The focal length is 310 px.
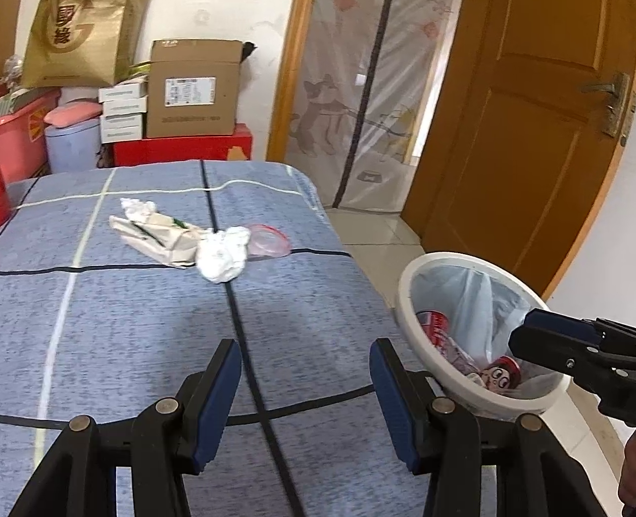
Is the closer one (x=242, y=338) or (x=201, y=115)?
(x=242, y=338)

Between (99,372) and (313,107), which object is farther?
(313,107)

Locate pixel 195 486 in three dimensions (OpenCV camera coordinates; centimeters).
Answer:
(-6.7, 12.7, 12.8)

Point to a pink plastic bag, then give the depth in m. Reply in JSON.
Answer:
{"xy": [267, 239], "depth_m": 0.320}

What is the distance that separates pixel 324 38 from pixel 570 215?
1.086 meters

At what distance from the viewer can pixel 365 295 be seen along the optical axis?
30.1 cm

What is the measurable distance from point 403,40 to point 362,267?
1.046m

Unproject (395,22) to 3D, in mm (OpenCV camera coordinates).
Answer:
(349, -1038, 1046)

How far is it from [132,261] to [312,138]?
1184 mm

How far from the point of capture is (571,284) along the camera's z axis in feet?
2.934

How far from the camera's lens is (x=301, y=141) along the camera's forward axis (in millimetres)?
1303

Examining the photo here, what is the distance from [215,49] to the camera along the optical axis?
2.036ft

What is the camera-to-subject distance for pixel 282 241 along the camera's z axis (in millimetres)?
329

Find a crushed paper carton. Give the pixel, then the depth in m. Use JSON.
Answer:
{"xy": [155, 236], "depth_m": 0.253}

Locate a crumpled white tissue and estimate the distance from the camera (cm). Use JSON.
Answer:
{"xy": [223, 254], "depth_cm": 25.6}

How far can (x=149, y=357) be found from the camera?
0.633 ft

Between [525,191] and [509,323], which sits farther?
[525,191]

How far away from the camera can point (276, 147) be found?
1000 mm

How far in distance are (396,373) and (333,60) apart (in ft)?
4.365

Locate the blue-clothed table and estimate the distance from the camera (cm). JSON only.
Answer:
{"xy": [58, 315], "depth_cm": 19.1}

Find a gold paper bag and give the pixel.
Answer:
(84, 31)

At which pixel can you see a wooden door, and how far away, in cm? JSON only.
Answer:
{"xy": [538, 112], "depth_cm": 70.3}

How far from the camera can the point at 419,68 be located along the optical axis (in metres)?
1.214
